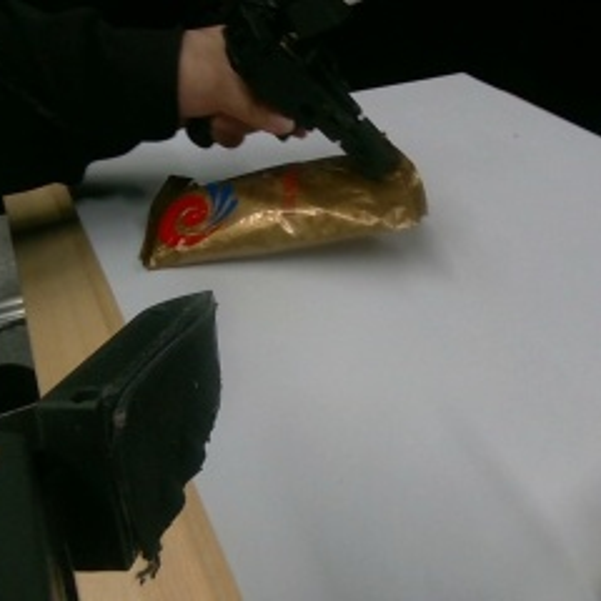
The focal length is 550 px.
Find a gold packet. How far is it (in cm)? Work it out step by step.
Pixel: (294, 206)
Endpoints: (149, 224), (422, 188)
Apparent size = √((422 − 149)² + (224 − 188)²) = 275 px
Actual size ≈ 19.6 cm
Depth = focal length × actual size / apparent size = 550 × 19.6 / 275 = 39.2 cm
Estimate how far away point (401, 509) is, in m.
0.245
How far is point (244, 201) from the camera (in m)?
0.384
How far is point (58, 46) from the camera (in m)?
0.337
